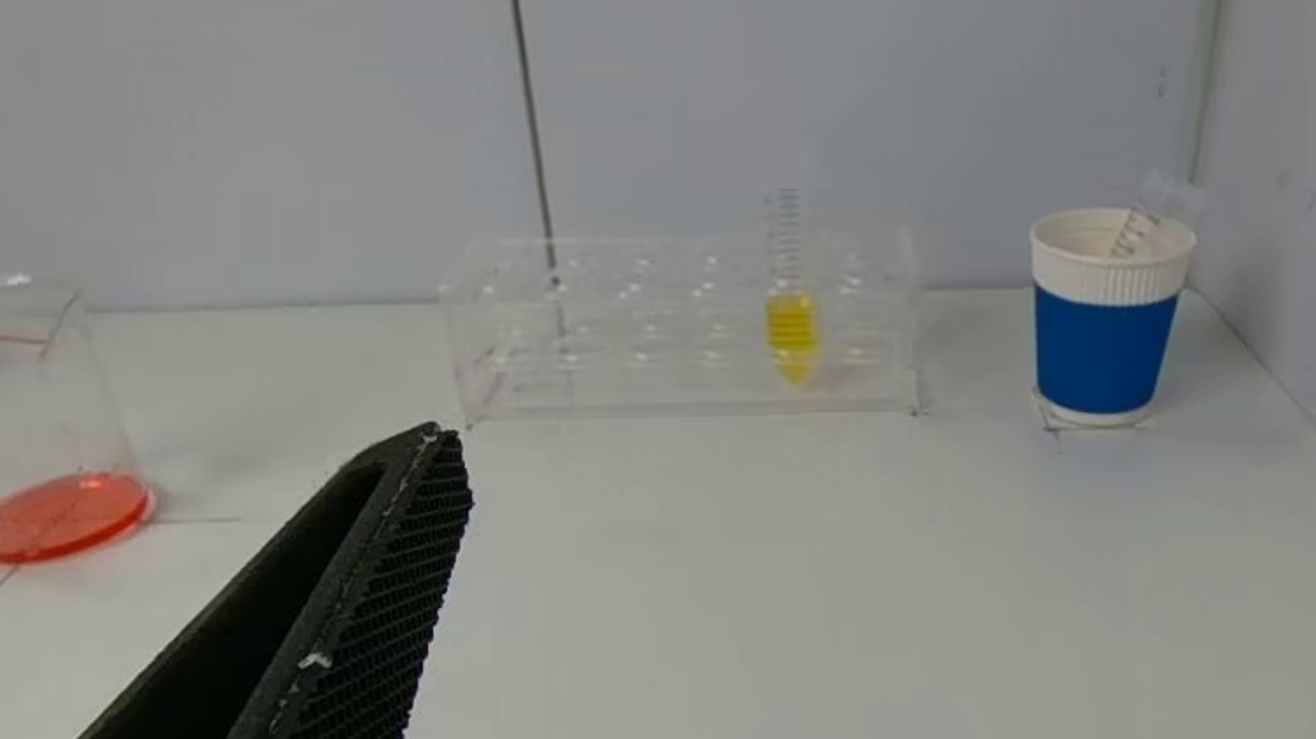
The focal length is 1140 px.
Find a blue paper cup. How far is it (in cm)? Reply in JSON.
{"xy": [1107, 296], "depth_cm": 52.4}
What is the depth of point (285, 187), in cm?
70.1
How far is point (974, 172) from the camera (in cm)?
70.1
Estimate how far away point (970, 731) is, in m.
0.387
